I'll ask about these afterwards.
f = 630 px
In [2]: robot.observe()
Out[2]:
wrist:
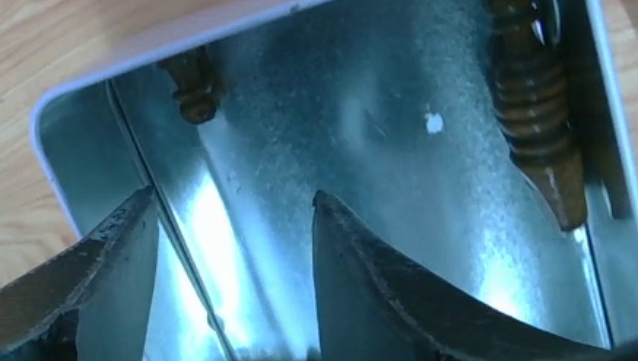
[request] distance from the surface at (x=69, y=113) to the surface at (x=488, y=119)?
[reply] 10.7 centimetres
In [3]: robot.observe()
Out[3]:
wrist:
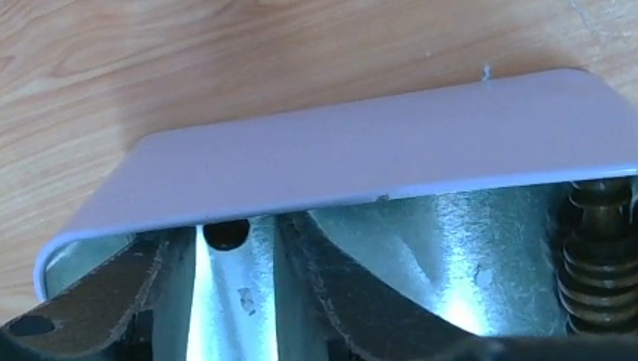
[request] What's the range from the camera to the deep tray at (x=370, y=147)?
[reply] 11.5 centimetres
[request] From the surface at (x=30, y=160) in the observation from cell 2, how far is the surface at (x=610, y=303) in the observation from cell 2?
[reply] 17.4 centimetres
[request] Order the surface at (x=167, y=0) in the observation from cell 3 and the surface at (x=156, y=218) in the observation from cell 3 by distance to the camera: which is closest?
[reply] the surface at (x=156, y=218) in the observation from cell 3
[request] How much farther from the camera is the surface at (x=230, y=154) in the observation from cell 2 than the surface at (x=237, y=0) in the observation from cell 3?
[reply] 4.5 centimetres
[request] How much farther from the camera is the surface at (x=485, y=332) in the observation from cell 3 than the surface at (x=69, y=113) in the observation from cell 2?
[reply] 2.2 centimetres
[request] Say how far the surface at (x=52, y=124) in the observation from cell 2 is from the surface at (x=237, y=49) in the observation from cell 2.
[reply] 5.5 centimetres
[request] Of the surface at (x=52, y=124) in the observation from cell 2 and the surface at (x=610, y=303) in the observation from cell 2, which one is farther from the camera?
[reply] the surface at (x=610, y=303) in the observation from cell 2
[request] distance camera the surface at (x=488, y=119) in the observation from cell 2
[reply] 17.2 centimetres
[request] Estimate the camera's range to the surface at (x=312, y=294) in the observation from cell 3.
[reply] 9.1 centimetres
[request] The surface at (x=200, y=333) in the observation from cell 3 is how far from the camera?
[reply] 17.3 centimetres
